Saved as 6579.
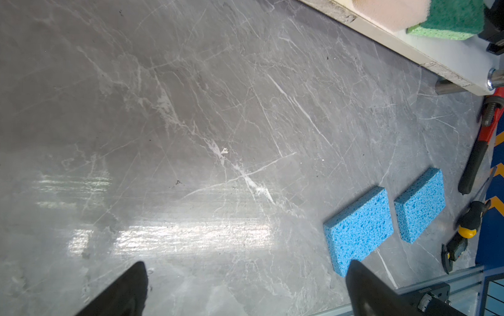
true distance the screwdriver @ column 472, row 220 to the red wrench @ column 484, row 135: 17.7cm
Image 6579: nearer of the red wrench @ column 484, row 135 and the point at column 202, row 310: the point at column 202, row 310
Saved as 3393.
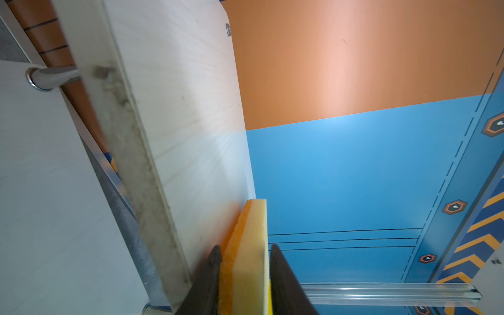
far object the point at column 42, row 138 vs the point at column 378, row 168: the point at column 378, row 168
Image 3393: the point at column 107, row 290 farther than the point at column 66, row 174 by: 4.2cm
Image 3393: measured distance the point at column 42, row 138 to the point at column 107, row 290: 26.3cm
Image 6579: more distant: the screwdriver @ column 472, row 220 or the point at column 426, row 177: the screwdriver @ column 472, row 220
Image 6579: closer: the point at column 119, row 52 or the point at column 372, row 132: the point at column 119, row 52
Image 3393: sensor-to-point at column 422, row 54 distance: 27.3cm
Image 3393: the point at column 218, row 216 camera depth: 11.7cm
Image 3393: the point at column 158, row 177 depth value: 6.4cm
